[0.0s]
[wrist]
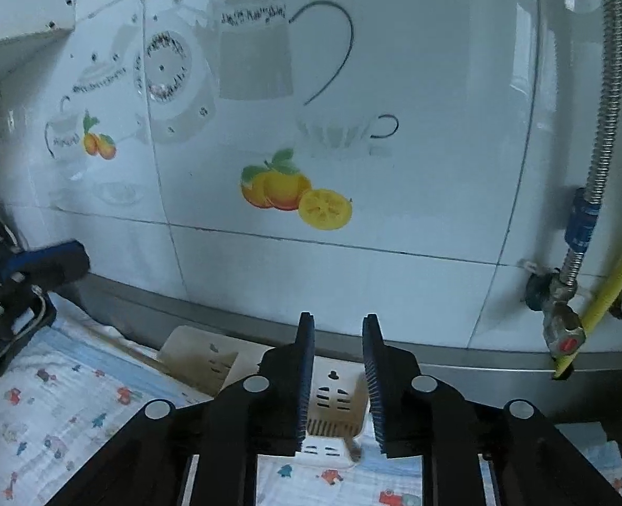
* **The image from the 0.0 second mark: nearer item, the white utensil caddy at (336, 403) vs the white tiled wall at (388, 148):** the white tiled wall
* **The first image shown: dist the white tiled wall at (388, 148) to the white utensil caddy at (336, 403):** 22.2 cm
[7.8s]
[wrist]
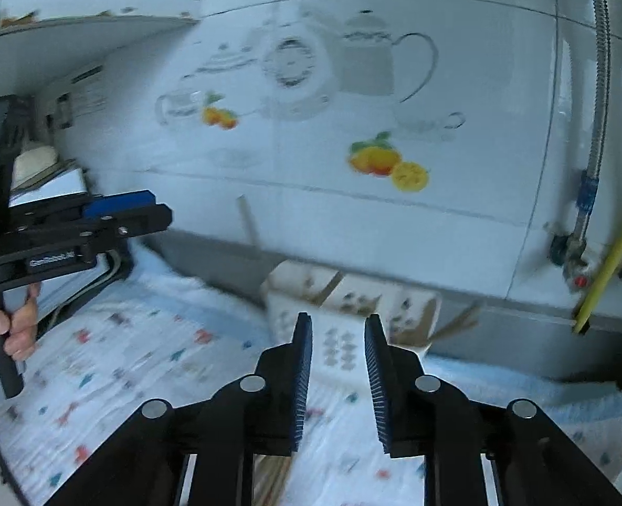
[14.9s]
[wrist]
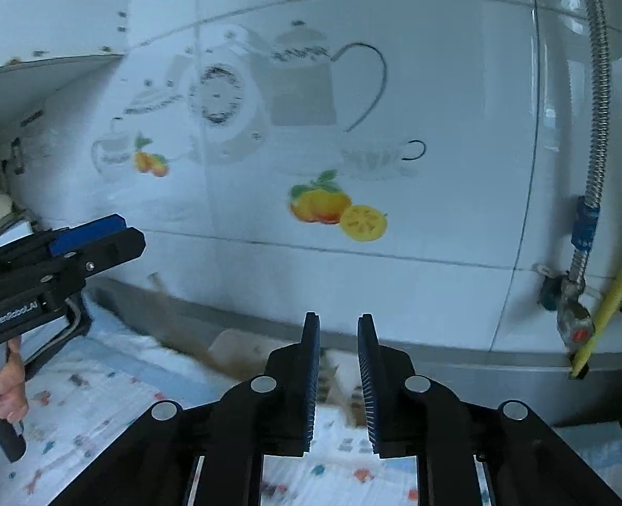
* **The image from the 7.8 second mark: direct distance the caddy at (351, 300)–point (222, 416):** 33.2 cm
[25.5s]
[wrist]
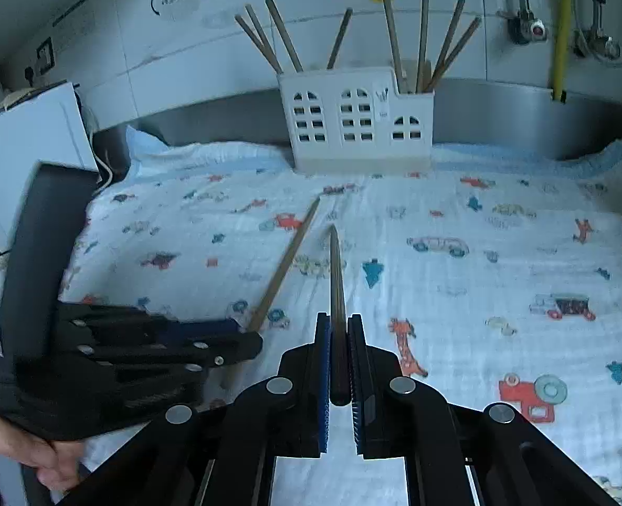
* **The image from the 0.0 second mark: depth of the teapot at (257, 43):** 20.7 cm
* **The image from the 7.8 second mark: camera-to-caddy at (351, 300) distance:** 39.1 cm
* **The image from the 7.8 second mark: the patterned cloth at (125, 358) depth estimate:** 43.5 cm
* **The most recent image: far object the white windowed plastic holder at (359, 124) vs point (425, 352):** the white windowed plastic holder at (359, 124)
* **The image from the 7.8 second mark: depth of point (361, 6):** 27.9 cm
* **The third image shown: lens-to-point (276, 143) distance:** 30.0 cm
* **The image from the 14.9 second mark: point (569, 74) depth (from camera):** 17.5 cm
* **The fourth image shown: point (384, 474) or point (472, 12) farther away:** point (472, 12)
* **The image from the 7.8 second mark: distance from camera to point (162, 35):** 38.9 cm
